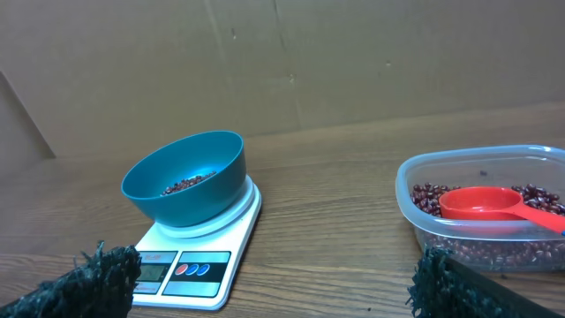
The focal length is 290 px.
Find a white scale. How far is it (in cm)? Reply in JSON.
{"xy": [191, 255], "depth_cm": 34.1}
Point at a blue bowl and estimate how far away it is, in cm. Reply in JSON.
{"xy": [207, 153], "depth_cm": 46.4}
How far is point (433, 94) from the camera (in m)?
0.546
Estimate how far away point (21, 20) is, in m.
0.683
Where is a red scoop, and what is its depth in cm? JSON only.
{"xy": [491, 203], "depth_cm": 26.9}
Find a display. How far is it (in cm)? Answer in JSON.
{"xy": [152, 270], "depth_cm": 33.8}
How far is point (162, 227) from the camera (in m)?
0.367
